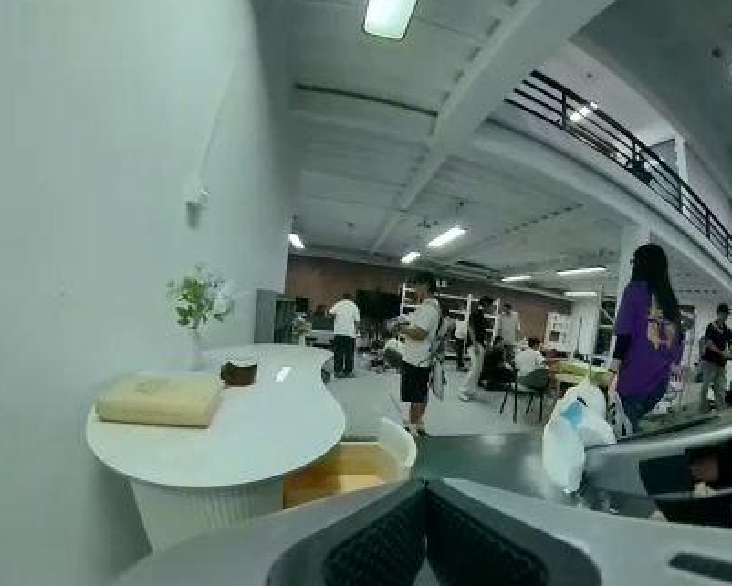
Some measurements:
How far would I have to move to get from the point at 658,486 to the point at 599,128 in a straight line? Report lengths in centimetres. Digits only.
401
Camera distance of the point at 292,194? Report lengths in centimetres. Digits only.
273
Estimate how far from the lens the point at 563,201 is. Report lengths in centimetres. Digits only.
286
What's the camera's distance to the point at 493,196? Report lengths in centimetres. Digits only.
326
Can you tell if the point at 188,428 is closer to the camera than the point at 599,128? (Y/N)
Y
How far into the scene is the point at 209,223, counting from the camera? Report lengths in centimetres. Digits only.
113
I want to know how far the point at 658,486 is from the camera. Report lengths in centimetres. Digits only.
7
